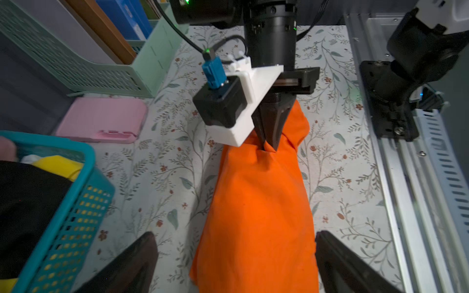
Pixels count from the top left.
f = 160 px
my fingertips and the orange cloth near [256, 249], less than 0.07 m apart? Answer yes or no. No.
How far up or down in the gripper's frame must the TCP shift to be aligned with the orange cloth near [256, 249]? 0.081 m down.
